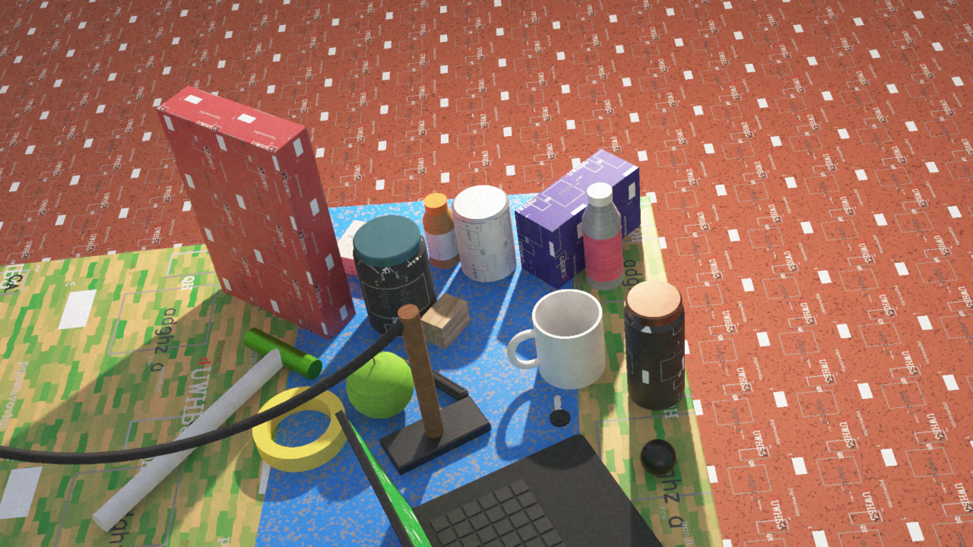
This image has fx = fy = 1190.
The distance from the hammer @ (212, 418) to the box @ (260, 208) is 0.25 m.
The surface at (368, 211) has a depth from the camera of 1.69 m.
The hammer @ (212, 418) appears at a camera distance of 1.40 m.
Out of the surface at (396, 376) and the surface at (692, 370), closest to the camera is the surface at (396, 376).
